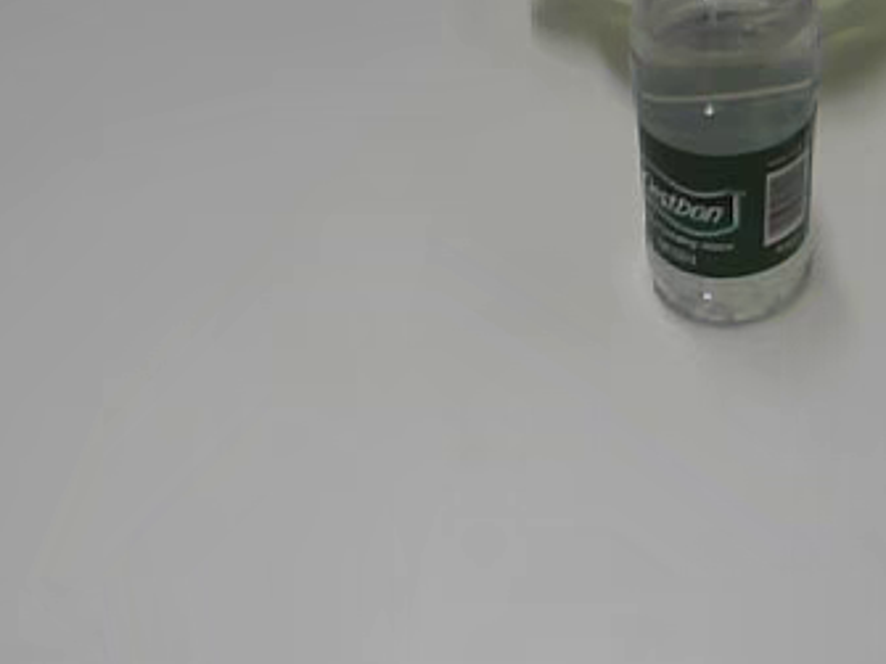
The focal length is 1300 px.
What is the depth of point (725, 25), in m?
0.381
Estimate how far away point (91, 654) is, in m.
0.400
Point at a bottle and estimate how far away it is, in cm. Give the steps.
Position in the image: (725, 3)
Edge pixels: (638, 111), (813, 111)
Apparent size = 813 - 638 = 175 px
True size ≈ 5.4 cm
Distance = focal length × true size / apparent size = 1300 × 5.4 / 175 = 40.1 cm
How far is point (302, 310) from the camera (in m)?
0.485
